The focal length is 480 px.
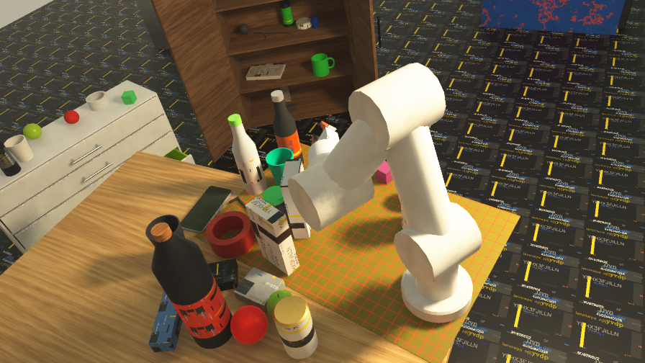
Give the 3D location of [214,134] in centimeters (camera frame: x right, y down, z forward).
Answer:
(-57.0, -25.0, 256.4)

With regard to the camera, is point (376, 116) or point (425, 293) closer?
point (376, 116)

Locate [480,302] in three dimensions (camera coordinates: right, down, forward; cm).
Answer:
(57.8, 44.1, 176.9)

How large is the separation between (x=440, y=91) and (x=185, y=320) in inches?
24.33

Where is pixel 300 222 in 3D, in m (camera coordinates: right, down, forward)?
(-0.051, 0.095, 1.116)

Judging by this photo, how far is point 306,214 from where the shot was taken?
33.88 inches

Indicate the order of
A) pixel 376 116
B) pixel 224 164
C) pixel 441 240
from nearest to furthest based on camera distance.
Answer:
pixel 376 116 < pixel 441 240 < pixel 224 164

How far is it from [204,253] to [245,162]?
24.6cm

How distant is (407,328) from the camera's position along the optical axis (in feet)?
3.090

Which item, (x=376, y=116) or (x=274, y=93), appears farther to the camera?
(x=274, y=93)

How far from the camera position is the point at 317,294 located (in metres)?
1.031

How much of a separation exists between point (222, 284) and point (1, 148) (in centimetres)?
131.1

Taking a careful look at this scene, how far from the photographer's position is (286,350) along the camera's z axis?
92.2 centimetres

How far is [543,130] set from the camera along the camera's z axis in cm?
242.5

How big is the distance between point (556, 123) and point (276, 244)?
197.2cm

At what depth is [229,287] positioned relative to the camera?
1.070 metres

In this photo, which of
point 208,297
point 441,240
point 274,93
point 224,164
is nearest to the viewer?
point 441,240

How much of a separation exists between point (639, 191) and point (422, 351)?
5.410ft

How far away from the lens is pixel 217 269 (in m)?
1.088

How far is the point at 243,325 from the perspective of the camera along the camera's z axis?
0.923 m

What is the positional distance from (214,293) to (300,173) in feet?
0.930

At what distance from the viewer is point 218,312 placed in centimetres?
92.6
